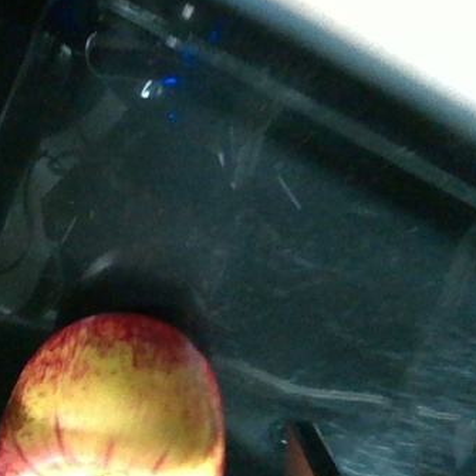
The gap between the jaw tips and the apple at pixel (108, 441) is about 2.3cm.
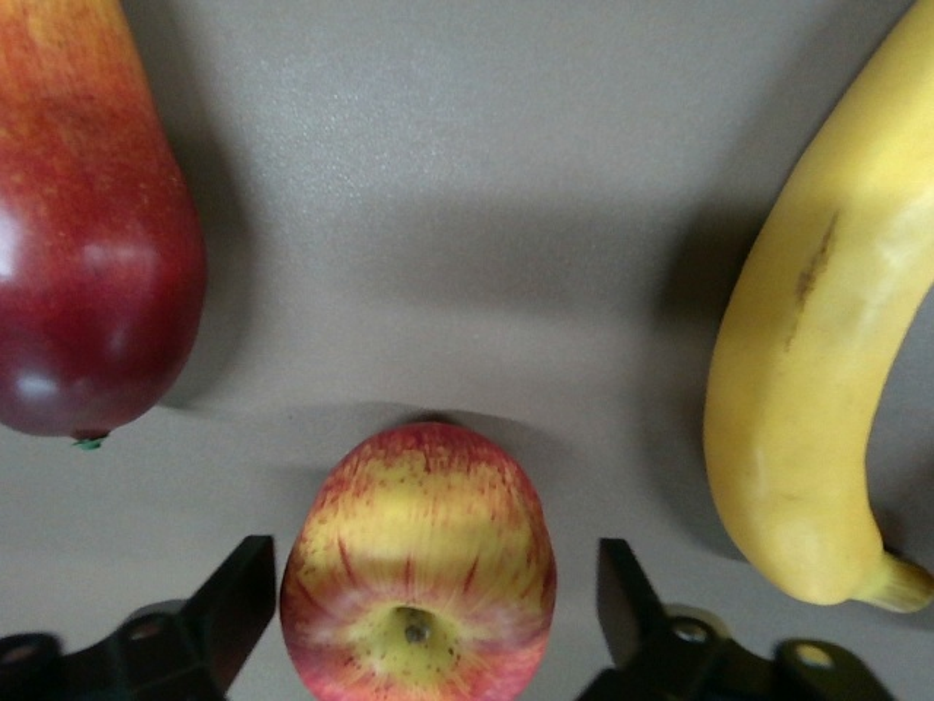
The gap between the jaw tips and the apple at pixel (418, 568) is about 4.2cm.
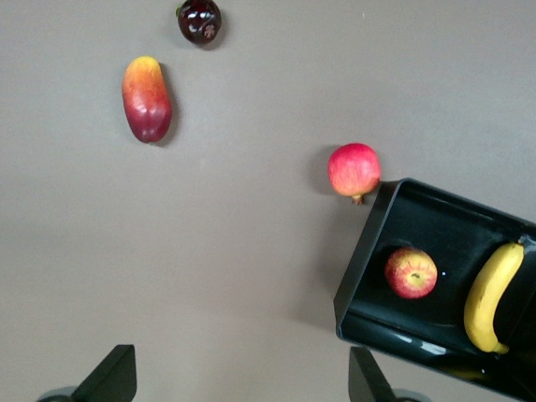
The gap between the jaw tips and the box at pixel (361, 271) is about 36.3cm.
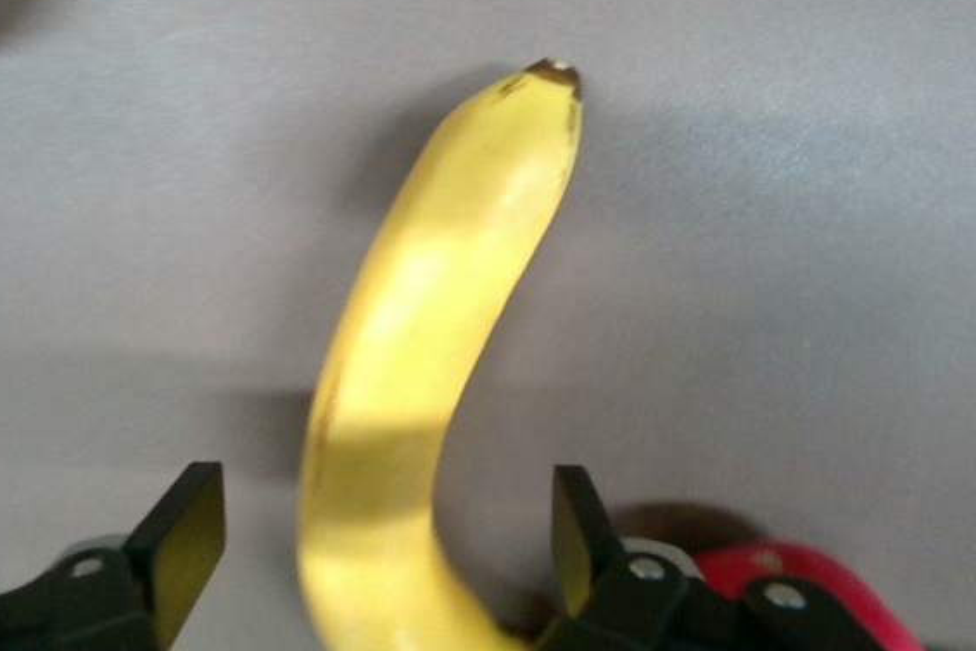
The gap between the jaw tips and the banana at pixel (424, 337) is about 4.5cm.
